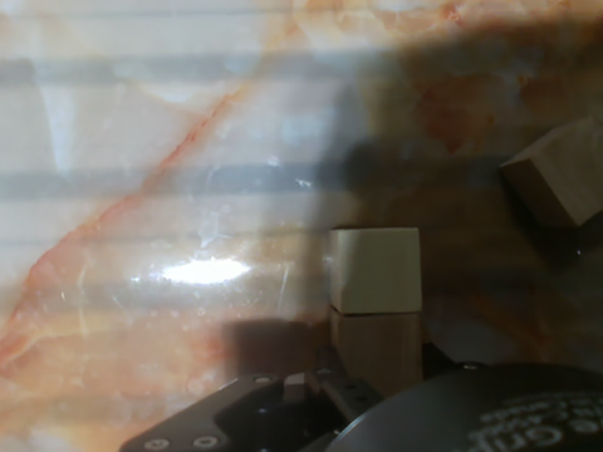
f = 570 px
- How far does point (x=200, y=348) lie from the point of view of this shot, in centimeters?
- The camera is 22.8 centimeters from point (x=200, y=348).
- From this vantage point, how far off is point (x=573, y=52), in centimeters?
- 23.8 centimeters from the camera.
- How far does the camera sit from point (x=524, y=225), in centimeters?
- Depth: 23.6 centimeters.
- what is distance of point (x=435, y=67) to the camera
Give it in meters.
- Roughly 0.235 meters.
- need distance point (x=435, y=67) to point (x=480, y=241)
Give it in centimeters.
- That's roughly 7.4 centimeters.
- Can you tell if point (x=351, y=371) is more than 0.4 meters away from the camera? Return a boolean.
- false
